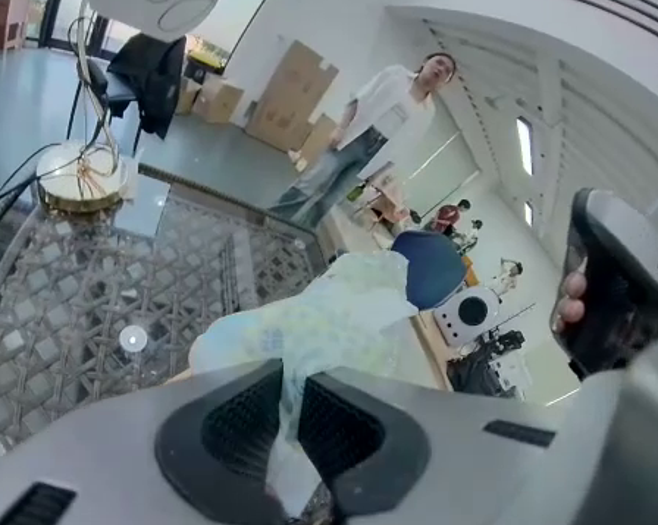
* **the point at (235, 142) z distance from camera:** 199 centimetres
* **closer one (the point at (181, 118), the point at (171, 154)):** The point at (171, 154)
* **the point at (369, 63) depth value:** 227 centimetres
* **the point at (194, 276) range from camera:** 29 centimetres
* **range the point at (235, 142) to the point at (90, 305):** 235 centimetres
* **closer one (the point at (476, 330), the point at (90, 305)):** The point at (90, 305)
